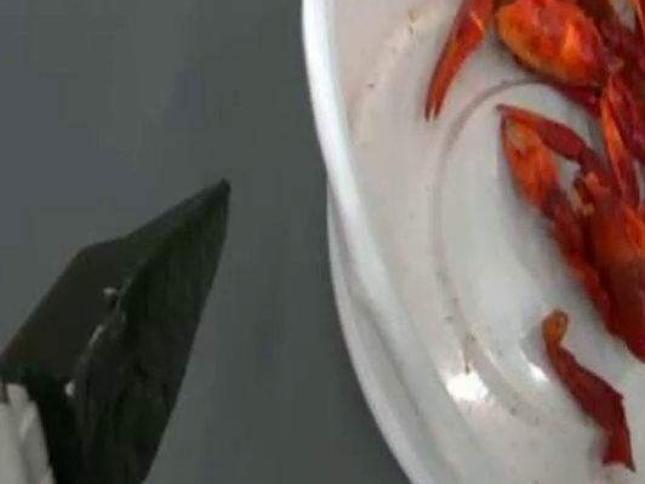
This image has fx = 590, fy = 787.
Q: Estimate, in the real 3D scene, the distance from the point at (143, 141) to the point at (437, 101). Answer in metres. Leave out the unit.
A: 0.104
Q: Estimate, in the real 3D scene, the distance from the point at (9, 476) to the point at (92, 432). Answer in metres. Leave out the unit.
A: 0.013
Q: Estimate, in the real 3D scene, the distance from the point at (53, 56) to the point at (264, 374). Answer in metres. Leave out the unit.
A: 0.107
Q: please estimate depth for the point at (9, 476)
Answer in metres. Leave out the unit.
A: 0.072
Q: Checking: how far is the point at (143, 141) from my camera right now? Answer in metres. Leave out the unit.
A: 0.204
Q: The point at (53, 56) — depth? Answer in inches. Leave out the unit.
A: 8.2
